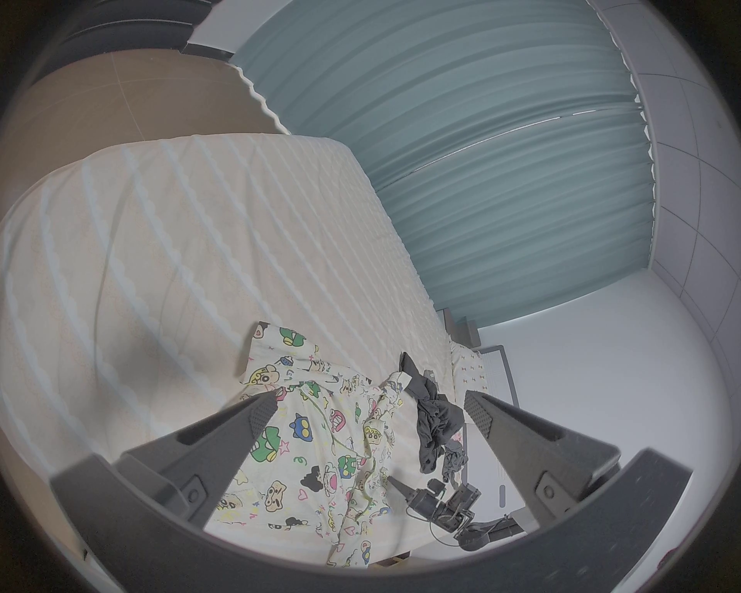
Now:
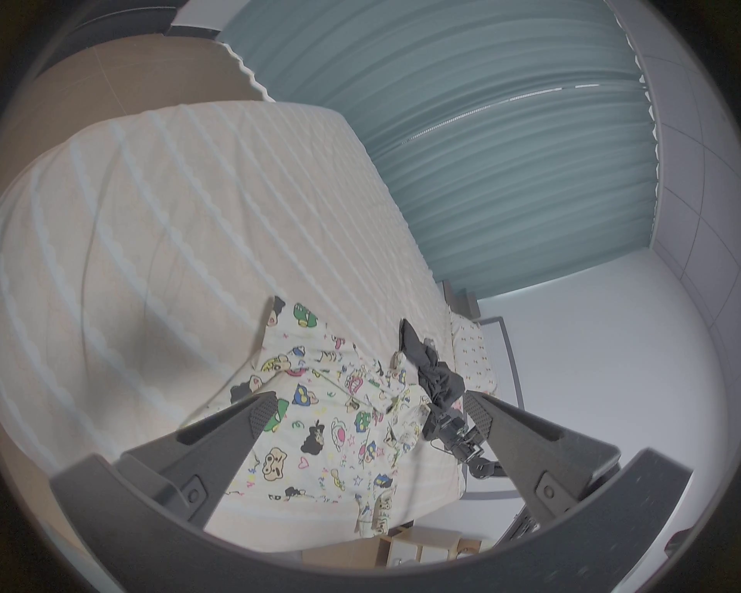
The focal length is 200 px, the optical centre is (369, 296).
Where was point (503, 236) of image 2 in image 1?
[503, 265]
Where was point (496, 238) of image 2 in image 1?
[496, 267]
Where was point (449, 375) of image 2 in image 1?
[448, 408]
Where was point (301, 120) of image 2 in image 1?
[309, 154]
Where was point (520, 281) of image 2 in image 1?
[520, 309]
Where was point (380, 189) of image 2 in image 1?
[384, 221]
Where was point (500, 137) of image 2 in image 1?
[500, 169]
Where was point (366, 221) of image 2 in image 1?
[369, 255]
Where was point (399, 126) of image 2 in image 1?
[403, 159]
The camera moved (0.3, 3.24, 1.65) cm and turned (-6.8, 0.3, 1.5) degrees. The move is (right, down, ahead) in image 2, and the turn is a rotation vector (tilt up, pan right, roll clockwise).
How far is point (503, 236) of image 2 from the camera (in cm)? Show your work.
Same point in image 1: (503, 265)
Lens distortion: too large to triangulate
Estimated depth ~ 143.0 cm
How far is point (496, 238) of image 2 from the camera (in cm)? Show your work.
Same point in image 1: (496, 267)
Lens distortion: too large to triangulate
Estimated depth ~ 146.1 cm
